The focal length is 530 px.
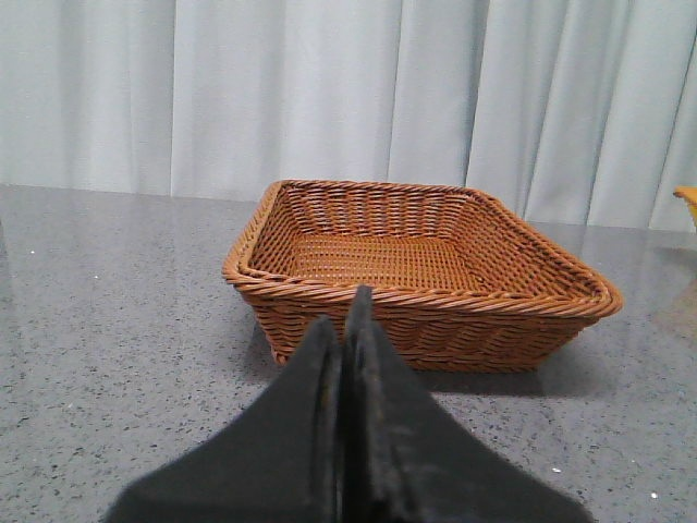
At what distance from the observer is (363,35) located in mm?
725

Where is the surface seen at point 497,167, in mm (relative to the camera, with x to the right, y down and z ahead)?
(215, -102, 779)

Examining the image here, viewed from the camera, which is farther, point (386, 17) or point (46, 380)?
point (386, 17)

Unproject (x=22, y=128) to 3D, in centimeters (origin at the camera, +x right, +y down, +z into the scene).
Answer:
(-46.4, -15.5, 76.4)

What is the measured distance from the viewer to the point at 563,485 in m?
0.256

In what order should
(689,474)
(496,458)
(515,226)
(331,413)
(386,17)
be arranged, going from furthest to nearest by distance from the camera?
(386,17) > (515,226) > (689,474) > (331,413) > (496,458)

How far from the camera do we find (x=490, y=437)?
0.287 meters

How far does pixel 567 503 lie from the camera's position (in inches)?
2.37

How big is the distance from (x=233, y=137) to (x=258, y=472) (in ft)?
2.430

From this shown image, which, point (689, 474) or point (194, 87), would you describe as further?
point (194, 87)

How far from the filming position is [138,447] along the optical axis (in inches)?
10.23

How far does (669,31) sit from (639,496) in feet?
2.279

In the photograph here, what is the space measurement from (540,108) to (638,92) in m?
0.136

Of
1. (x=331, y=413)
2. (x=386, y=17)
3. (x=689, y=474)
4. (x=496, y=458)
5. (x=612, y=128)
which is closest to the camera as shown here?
(x=496, y=458)

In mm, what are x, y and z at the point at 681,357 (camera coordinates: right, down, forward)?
(244, 89, 396)

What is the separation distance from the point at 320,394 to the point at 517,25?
2.427 feet

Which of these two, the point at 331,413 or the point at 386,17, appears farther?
the point at 386,17

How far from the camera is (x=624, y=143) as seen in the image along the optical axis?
0.775 meters

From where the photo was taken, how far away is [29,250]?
52.4cm

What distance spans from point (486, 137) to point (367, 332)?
2.300ft

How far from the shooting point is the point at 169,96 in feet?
2.455

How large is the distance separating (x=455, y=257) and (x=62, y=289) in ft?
1.193

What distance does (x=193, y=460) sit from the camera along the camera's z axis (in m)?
0.065
